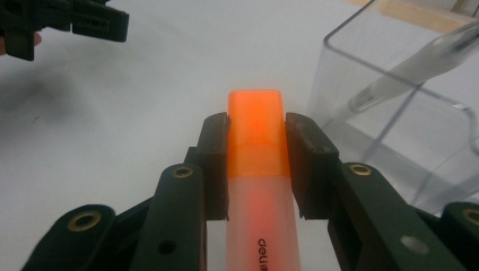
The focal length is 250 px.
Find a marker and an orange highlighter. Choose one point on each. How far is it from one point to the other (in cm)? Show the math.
Marker: pixel (444, 53), depth ≈ 7.9 cm
Orange highlighter: pixel (261, 238), depth ≈ 7.1 cm
Offset across the image ≈ 8.3 cm
Depth offset = 7.9 - 7.1 = 0.8 cm
Distance = √(offset across the image² + depth offset²) = √(8.3² + 0.8²) = 8.3 cm
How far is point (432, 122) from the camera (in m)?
0.10
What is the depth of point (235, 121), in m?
0.09
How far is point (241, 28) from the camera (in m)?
0.30
